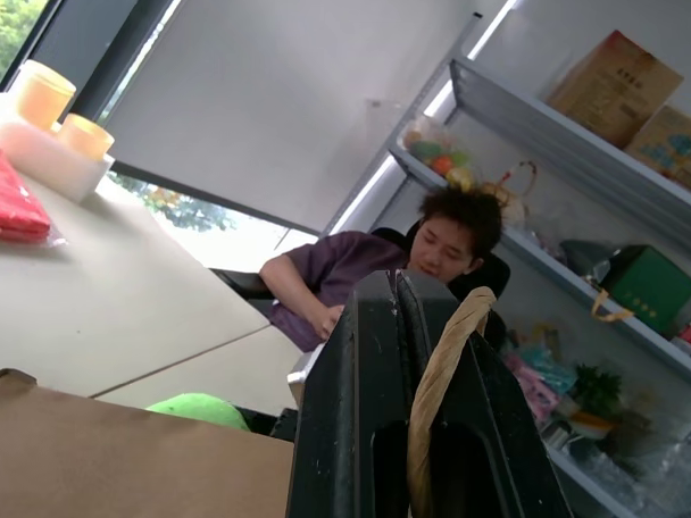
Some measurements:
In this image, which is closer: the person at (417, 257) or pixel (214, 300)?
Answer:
Pixel (214, 300)
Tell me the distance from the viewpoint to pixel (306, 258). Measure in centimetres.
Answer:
117.2 centimetres
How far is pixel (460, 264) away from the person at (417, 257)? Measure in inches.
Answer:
4.2 inches
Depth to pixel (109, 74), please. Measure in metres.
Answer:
0.846 metres
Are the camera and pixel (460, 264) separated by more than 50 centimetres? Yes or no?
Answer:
Yes
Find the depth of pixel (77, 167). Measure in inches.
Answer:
22.0 inches
